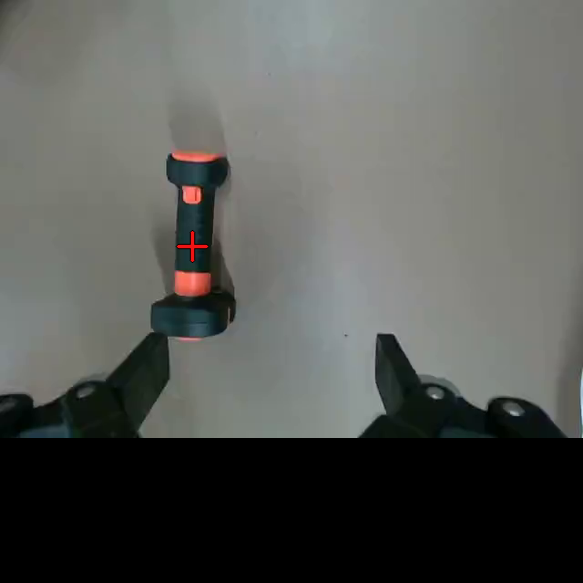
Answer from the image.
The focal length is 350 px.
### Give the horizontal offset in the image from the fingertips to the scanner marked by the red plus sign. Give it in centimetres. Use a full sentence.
The lateral shift required before the jaws line up with the scanner marked by the red plus sign is 8.2 centimeters to the left.

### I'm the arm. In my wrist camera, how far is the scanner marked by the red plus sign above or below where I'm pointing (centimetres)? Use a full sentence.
From the hand camera's perspective, the scanner marked by the red plus sign is offset from the gripper centerline by 1.1 centimeters up.

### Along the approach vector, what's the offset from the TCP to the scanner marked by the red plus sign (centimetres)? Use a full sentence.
Along where the gripper points, the separation between its tips and the scanner marked by the red plus sign is 15.5 centimeters.

